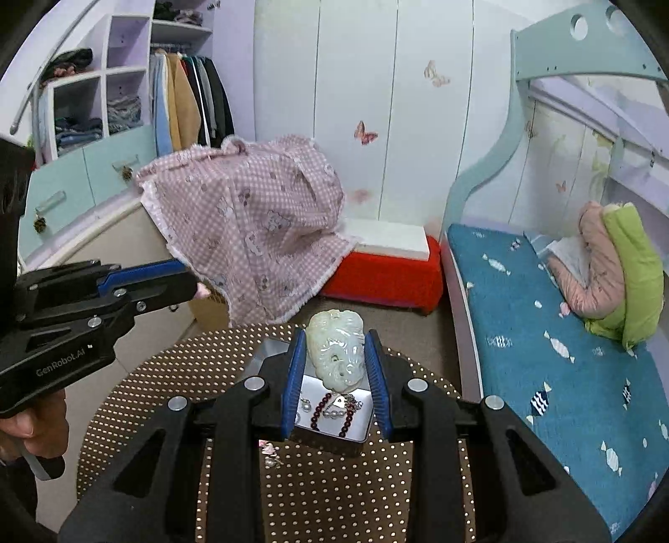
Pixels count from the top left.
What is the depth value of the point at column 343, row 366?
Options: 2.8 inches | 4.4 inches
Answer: 4.4 inches
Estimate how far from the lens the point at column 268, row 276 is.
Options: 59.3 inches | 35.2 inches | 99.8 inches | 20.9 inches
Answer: 35.2 inches
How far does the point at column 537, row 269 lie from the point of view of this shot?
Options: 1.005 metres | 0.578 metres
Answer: 1.005 metres
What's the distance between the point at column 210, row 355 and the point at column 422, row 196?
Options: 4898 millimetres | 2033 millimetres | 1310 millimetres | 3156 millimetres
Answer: 1310 millimetres
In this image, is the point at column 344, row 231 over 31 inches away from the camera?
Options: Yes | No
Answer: Yes
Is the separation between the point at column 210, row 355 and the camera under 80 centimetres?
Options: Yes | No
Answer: Yes
